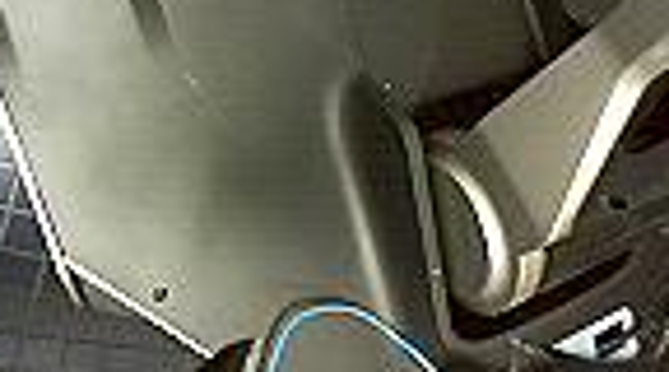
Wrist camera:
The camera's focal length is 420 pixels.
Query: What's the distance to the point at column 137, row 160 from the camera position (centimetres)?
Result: 24.8
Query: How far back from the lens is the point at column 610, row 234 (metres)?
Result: 0.264
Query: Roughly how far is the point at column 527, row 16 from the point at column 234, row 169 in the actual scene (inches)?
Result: 11.6
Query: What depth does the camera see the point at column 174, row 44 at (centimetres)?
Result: 25.4
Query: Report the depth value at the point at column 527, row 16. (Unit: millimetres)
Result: 378
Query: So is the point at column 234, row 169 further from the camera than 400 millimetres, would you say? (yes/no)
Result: No
